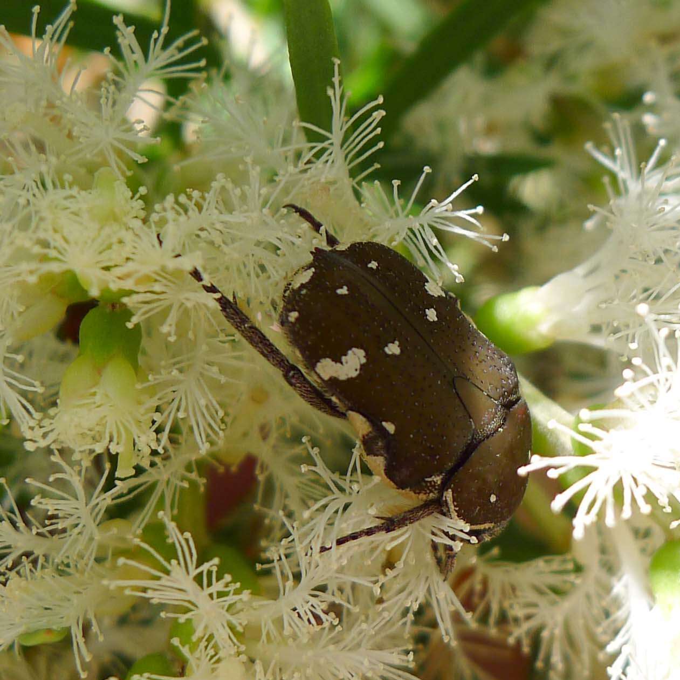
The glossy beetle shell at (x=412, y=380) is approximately 0.3 inches in width.
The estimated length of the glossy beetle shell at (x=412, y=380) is 0.6 inches.
